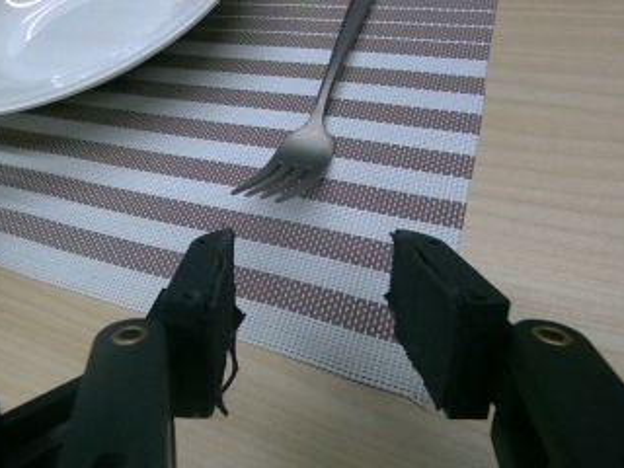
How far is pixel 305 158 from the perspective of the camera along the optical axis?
172 millimetres

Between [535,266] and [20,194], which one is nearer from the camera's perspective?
[535,266]

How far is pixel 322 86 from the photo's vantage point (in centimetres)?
19.2

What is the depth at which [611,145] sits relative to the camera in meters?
0.164

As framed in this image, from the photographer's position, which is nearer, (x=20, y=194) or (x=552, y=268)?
(x=552, y=268)

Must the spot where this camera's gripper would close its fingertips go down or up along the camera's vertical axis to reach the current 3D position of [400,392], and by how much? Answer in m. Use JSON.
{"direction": "down", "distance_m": 0.040}

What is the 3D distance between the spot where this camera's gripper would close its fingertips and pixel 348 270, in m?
0.038

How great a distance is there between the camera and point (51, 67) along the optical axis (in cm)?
22.3

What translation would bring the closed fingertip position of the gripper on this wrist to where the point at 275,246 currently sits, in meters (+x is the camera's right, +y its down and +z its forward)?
(-0.013, -0.002, 0.043)

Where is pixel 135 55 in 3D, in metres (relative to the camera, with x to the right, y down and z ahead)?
(-0.073, -0.074, 0.169)

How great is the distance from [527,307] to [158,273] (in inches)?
4.92

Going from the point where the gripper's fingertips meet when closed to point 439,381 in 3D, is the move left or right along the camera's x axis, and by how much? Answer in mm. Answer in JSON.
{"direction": "right", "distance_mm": 24}

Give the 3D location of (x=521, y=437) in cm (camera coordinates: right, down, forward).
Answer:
(3.1, 3.0, 6.5)

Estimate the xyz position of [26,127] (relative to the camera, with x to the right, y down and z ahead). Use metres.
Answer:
(-0.150, -0.056, 0.209)

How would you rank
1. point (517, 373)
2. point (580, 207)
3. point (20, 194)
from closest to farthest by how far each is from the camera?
point (517, 373), point (580, 207), point (20, 194)

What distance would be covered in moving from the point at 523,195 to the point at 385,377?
8.2 centimetres

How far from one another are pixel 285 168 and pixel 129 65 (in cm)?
7.7

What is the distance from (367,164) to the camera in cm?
17.1

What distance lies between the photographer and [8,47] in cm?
23.8

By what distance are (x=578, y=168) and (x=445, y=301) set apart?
0.117 m

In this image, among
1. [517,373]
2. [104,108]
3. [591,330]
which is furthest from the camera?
[104,108]

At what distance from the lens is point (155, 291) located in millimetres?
150

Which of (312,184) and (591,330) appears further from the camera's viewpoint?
(312,184)

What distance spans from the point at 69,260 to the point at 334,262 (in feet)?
0.346

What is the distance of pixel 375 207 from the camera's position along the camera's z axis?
160 millimetres

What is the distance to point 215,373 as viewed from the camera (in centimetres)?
7.5
